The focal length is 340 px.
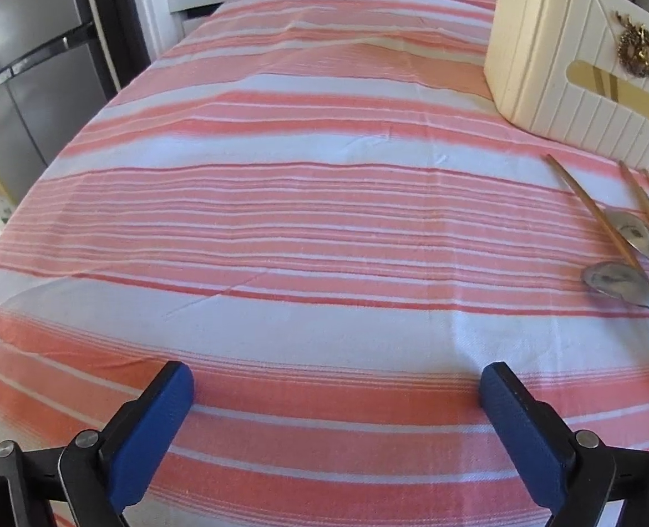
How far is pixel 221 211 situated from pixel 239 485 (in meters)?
0.117

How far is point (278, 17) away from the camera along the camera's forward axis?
1.252 feet

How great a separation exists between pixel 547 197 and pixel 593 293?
0.201ft

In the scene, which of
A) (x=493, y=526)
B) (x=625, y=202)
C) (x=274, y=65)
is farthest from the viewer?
(x=274, y=65)

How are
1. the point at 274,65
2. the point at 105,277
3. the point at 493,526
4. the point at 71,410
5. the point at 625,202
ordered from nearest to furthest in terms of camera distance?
the point at 493,526 < the point at 71,410 < the point at 105,277 < the point at 625,202 < the point at 274,65

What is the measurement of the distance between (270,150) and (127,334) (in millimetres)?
120

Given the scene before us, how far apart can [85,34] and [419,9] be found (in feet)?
2.209

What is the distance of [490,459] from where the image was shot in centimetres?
8.8

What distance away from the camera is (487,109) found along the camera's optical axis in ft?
0.693

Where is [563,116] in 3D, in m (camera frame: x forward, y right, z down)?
(0.176, 0.163, -0.102)

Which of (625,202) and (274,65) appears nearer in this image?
(625,202)

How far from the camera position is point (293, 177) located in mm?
167

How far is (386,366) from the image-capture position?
0.361ft

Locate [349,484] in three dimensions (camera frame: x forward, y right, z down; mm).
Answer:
(87, 7, 66)

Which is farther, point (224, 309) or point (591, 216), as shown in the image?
point (591, 216)

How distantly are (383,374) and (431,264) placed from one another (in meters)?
0.050

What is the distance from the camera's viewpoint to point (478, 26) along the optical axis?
0.366 meters

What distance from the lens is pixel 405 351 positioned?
11.3 centimetres

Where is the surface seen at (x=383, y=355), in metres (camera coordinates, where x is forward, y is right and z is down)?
(0.113, 0.020, 0.031)

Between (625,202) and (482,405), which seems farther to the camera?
(625,202)

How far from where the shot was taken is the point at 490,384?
0.095 meters

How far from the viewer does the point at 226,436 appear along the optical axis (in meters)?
0.097

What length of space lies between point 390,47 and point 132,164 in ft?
0.830
